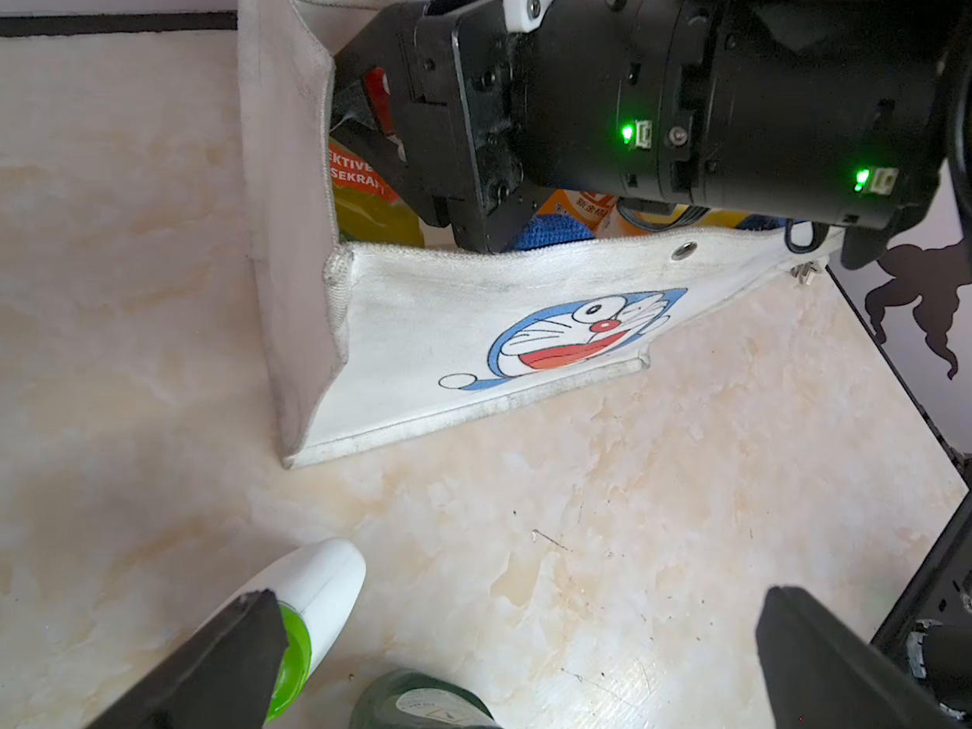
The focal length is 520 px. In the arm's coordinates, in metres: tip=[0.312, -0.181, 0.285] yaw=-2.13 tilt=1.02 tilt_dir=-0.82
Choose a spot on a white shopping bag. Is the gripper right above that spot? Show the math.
White shopping bag: pixel (414, 340)
Spot straight below the gripper: (346, 627)
Offset right in the picture ≈ -0.005 m (measured in the arm's xy plane; from this camera angle, the point appears right of the landing spot)
Offset up in the picture ≈ 0.102 m
Picture right, in the arm's axes = (cos(yaw), sin(yaw)) = (cos(-2.13), sin(-2.13)) = (-0.531, -0.848)
Picture up, in the arm's axes = (-sin(yaw), cos(yaw)) = (0.848, -0.531)
Move = offset right × picture right + offset up × picture up = -0.005 × (-0.531, -0.848) + 0.102 × (0.848, -0.531) = (0.089, -0.050) m
New position = tip + move = (0.312, -0.181) + (0.089, -0.050) = (0.401, -0.231) m
Distance to move = √(0.089² + (-0.050)²) = 0.102 m
Lined up (within 0.02 m)? 0.102 ≥ 0.02, so no
